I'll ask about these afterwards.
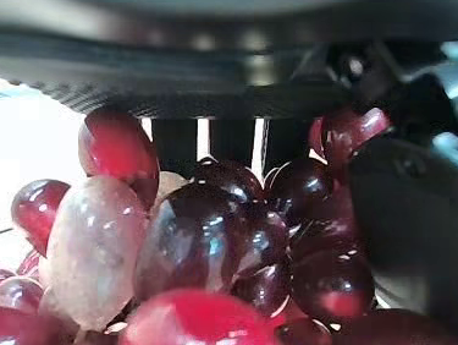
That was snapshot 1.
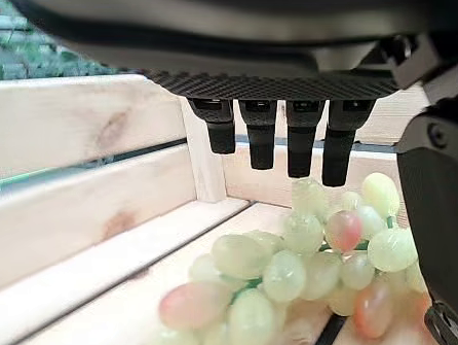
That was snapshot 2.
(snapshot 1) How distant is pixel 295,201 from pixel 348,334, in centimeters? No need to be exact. About 4 cm.
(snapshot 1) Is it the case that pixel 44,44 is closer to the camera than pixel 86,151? yes
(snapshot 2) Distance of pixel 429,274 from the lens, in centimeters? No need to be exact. About 8 cm from the camera.
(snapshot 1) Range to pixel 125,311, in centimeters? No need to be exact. 7 cm from the camera.
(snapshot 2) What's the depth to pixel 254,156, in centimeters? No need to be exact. I'd estimate 15 cm.
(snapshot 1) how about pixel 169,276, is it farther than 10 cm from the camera no
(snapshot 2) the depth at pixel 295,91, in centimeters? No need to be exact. Maybe 8 cm.
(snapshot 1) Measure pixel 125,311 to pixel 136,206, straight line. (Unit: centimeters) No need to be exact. About 2 cm.
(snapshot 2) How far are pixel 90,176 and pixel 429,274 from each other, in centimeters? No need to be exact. My estimate is 26 cm.
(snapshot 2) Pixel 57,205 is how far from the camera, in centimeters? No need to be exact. About 26 cm from the camera.
